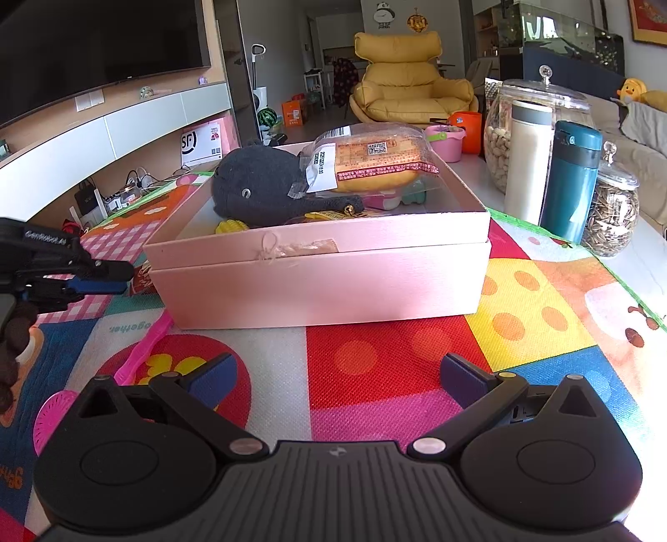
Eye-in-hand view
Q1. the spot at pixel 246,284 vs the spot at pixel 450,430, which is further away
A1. the spot at pixel 246,284

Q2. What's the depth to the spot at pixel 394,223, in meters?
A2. about 0.145m

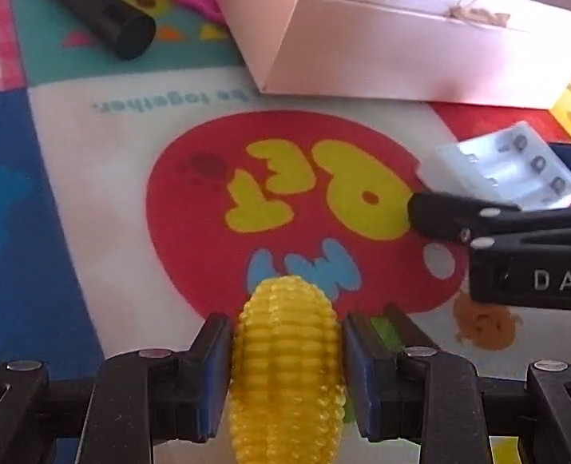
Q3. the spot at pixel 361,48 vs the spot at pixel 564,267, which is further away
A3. the spot at pixel 361,48

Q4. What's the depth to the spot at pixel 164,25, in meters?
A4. about 0.281m

